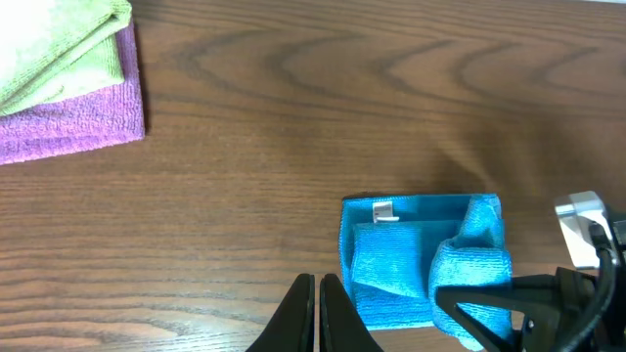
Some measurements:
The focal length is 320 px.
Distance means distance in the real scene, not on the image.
The segment joining point column 550, row 144 and point column 310, row 291 has a length of 400 mm.
Given point column 276, row 265 and point column 463, row 333, the farther one from the lens is point column 276, row 265.
From where the picture was taken, point column 310, row 291 is about 81 mm away.
Point column 5, row 196 sits 270 mm from the camera.
In terms of distance to the camera, between point column 68, row 19 and point column 550, row 144 the larger belongs to point column 550, row 144.
The straight-line distance between point column 460, row 150 and point column 463, row 333 is 187 mm.
The distance from the camera to point column 460, row 150 is 345 mm.
